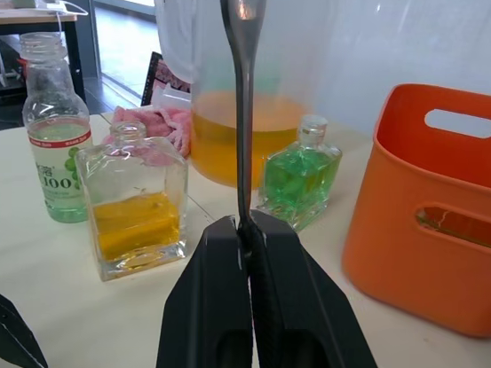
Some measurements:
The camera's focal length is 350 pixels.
The side of the image the square bottle at (134,207) must move toward to reach the juice bottle at (54,167) is the left.
Since the juice bottle at (54,167) won't move, the small bottle at (301,176) must go to the left in the image to meet it.
